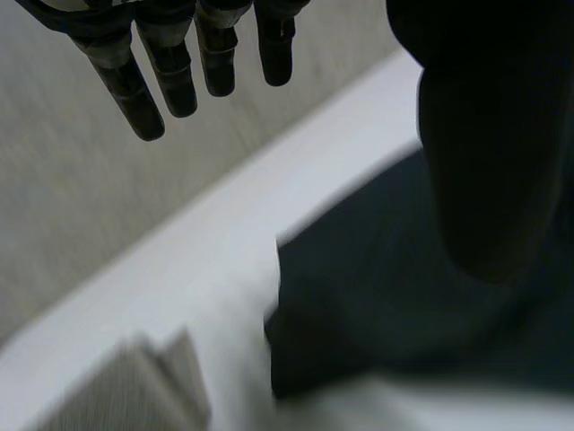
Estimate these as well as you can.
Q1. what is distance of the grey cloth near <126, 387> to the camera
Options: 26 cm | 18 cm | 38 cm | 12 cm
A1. 18 cm

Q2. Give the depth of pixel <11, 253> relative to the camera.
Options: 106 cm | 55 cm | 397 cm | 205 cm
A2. 55 cm

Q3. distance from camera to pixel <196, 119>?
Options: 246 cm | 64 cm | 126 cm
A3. 64 cm

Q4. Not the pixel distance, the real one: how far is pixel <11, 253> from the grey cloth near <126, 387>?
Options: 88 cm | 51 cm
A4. 51 cm

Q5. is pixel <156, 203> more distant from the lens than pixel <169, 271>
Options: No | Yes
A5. Yes

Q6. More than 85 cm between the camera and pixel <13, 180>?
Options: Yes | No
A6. No

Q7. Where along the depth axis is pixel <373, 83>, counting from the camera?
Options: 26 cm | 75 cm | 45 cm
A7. 75 cm

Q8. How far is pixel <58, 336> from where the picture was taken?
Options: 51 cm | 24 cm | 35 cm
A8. 51 cm

